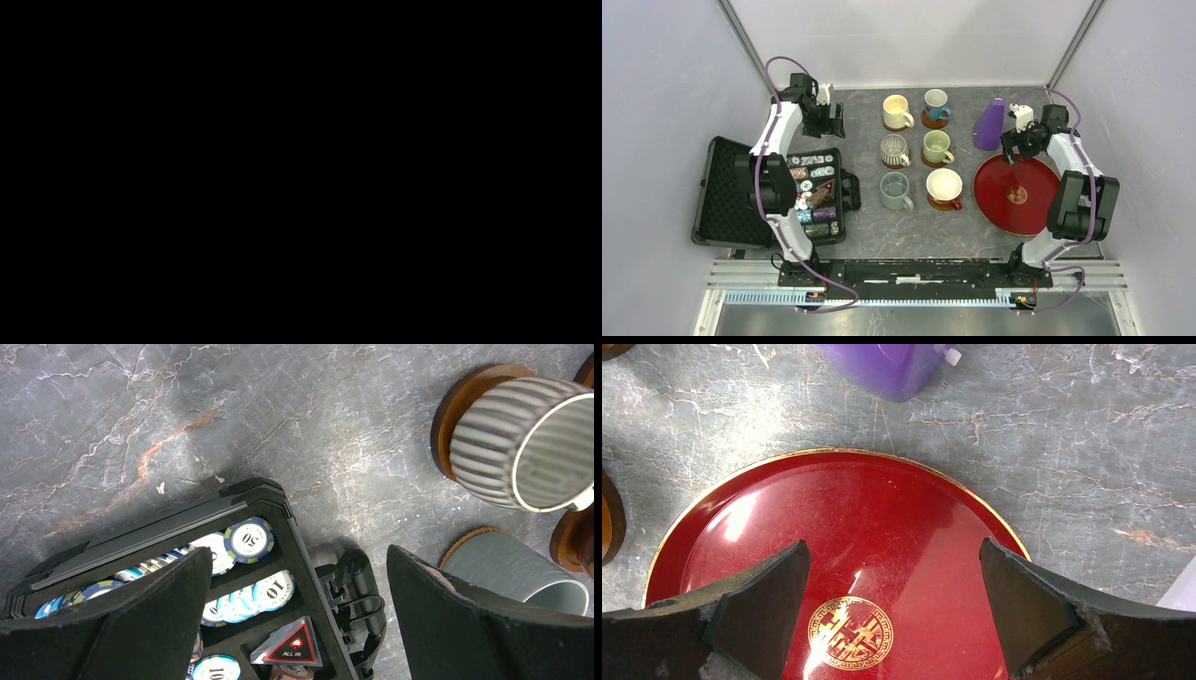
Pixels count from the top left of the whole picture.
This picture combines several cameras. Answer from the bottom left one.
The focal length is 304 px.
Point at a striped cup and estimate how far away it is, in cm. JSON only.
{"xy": [522, 441], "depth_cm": 19.8}
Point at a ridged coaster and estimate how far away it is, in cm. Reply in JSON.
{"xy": [458, 542], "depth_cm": 32.8}
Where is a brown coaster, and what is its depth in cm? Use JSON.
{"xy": [449, 414], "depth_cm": 25.8}
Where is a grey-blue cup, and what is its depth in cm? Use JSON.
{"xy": [515, 571], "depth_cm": 27.0}
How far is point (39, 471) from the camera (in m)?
0.224
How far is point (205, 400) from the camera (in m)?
0.228
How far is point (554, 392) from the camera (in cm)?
19.7
